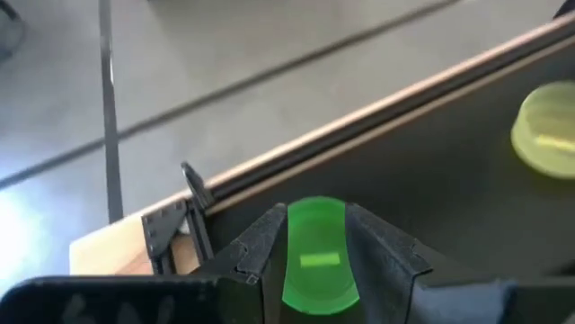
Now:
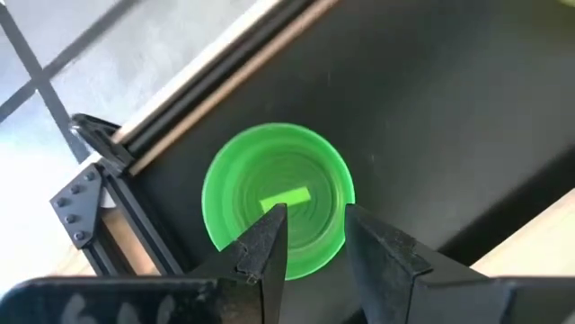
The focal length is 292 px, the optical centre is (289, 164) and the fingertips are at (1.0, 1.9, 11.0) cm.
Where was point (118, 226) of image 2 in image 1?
[182, 250]
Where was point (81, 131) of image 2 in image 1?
[187, 173]
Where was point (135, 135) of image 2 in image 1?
[223, 184]
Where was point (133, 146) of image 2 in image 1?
[218, 192]
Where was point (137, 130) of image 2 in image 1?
[226, 182]
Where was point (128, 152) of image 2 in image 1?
[212, 196]
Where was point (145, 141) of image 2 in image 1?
[227, 191]
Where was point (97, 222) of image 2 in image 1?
[169, 242]
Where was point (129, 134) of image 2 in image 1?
[219, 182]
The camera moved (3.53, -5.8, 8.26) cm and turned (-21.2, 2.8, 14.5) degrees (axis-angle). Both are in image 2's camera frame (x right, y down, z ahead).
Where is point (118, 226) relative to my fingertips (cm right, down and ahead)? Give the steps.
In image 1: (182, 250)
Lens distortion: small
With the camera's turn undone = (182, 250) rotated by (21.2, -2.8, -14.5) degrees = (183, 166)
Parallax in x = 183 − 118 = 65 px
Pixels from centre = 183 − 289 = -106 px
Depth = (focal length × move right − pixels from centre × move ahead) / parallax = (292 × 3.53 − (-106) × 8.26) / 65 = (1030.76 − (-875.56)) / 65 = 1906.32 / 65 = 29.3 cm
Right of the camera ≈ -17.4 cm
Down from the camera ≈ 6.2 cm
From the fingertips = (right, down, depth) − fingertips = (-17.4, 6.2, 29.3) − (1.0, 1.9, 11.0) = (-18.4, 4.3, 18.3) cm
If I closed now, would that point be between the fingertips? no
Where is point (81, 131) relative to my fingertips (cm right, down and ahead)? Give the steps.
In image 1: (187, 173)
Lens distortion: small
With the camera's turn undone = (187, 173) rotated by (21.2, -2.8, -14.5) degrees = (158, 91)
Parallax in x = 158 − 81 = 77 px
Pixels from centre = 158 − 289 = -131 px
Depth = (focal length × move right − pixels from centre × move ahead) / parallax = (292 × 3.53 − (-131) × 8.26) / 77 = (1030.76 − (-1082.06)) / 77 = 2112.82 / 77 = 27.4 cm
Right of the camera ≈ -19.8 cm
Down from the camera ≈ -3.1 cm
From the fingertips = (right, down, depth) − fingertips = (-19.8, -3.1, 27.4) − (1.0, 1.9, 11.0) = (-20.8, -5.0, 16.4) cm
If I closed now, would that point be between the fingertips? no
